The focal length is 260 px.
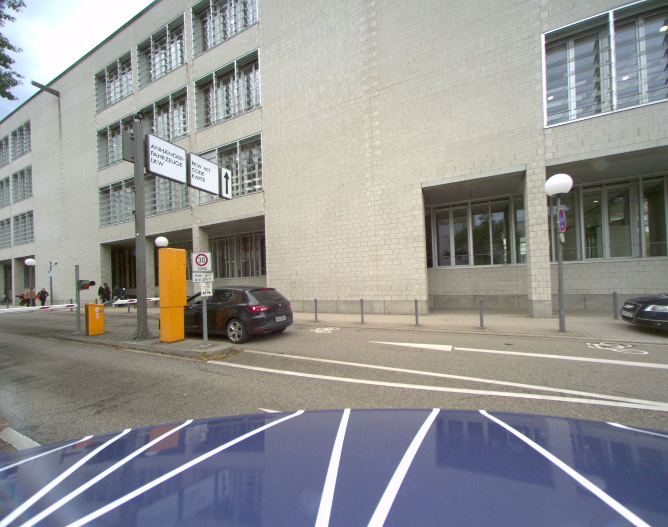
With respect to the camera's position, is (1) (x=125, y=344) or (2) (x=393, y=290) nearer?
(1) (x=125, y=344)

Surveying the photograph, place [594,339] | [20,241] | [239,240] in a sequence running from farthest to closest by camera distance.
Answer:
[20,241]
[239,240]
[594,339]

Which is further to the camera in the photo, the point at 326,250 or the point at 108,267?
the point at 108,267

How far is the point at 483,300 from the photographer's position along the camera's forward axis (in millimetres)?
10803

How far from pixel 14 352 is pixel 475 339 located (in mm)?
12149

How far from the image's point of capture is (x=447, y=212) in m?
12.2

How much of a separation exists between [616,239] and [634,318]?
20.6ft

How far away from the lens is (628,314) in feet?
20.0

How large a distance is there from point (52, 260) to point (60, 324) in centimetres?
1706

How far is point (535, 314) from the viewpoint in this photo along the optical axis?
7877mm

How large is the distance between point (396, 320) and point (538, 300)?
4.59 meters

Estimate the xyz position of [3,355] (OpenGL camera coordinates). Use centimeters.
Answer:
(-818, -230, -689)

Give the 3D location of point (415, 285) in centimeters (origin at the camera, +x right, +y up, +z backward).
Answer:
(309, -81, -966)

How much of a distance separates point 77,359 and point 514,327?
1168cm

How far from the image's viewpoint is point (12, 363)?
242 inches

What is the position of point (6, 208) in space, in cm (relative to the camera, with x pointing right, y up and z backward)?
(-3347, 555, -2932)

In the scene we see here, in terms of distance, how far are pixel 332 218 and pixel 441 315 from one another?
247 inches

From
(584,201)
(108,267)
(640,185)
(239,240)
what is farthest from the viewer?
(108,267)

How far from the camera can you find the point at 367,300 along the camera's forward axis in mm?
10546

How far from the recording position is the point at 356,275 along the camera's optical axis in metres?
10.8

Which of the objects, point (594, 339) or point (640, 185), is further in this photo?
point (640, 185)

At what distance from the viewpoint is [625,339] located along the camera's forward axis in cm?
610

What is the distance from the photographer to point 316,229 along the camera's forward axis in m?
11.8
